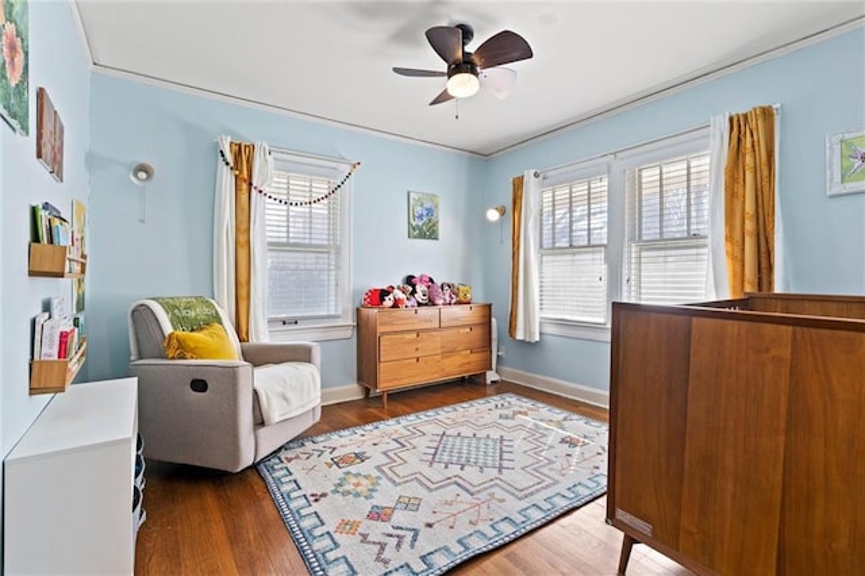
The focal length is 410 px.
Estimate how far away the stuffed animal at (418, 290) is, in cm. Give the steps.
Endpoints: (414, 274), (414, 306)
True span ≈ 29.9 cm
Span in pixels = 306 − 274 = 32 px
Depth = focal length × true span / span in pixels = 410 × 29.9 / 32 = 383.1 cm
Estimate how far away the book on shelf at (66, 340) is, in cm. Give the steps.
Endpoints: (69, 328), (67, 358)
True span ≈ 11.5 cm
Span in pixels = √((69 − 67)² + (358 − 328)²) = 30 px
Depth = focal length × true span / span in pixels = 410 × 11.5 / 30 = 157.2 cm
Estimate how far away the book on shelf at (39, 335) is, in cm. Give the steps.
Endpoints: (43, 311), (34, 359)
True span ≈ 17.0 cm
Span in pixels = √((43 − 34)² + (359 − 311)²) = 49 px
Depth = focal length × true span / span in pixels = 410 × 17.0 / 49 = 142.2 cm
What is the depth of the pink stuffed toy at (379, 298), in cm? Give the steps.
Endpoints: (361, 300), (394, 299)
True span ≈ 29.0 cm
Span in pixels = √((394 − 361)² + (300 − 299)²) = 33 px
Depth = focal length × true span / span in pixels = 410 × 29.0 / 33 = 360.3 cm
